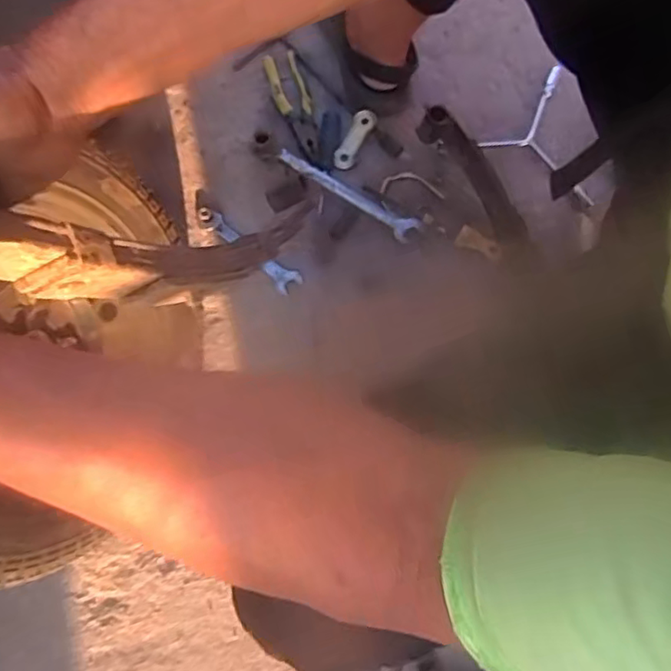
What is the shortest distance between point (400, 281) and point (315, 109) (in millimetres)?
300

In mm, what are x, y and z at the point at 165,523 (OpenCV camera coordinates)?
(-63, 69, 227)

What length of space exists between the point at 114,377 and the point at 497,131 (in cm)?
81.8

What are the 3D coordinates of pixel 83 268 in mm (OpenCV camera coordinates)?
(-142, -38, 347)

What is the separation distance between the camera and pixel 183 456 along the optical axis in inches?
8.89

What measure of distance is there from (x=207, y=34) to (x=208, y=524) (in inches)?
9.21

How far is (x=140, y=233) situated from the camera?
68.2 centimetres

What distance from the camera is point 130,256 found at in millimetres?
388

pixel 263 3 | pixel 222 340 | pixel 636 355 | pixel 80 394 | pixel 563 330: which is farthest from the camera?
pixel 222 340

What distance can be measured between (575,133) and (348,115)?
1.102 ft

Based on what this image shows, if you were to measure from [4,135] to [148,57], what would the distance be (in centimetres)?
7.7

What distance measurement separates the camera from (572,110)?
91.9 cm

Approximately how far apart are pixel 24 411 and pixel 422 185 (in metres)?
0.75

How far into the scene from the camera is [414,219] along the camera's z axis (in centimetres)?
86.3

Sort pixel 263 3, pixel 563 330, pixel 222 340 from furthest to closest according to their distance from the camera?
1. pixel 222 340
2. pixel 563 330
3. pixel 263 3

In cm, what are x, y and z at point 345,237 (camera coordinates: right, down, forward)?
(1.3, -13.7, 86.5)

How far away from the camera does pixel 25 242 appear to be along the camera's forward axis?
12.54 inches

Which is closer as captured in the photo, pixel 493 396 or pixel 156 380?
pixel 156 380

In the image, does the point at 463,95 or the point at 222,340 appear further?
the point at 463,95

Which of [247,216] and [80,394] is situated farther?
[247,216]

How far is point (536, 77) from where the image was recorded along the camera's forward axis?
992 millimetres

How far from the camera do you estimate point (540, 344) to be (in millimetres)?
548

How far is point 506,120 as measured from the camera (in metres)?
0.93
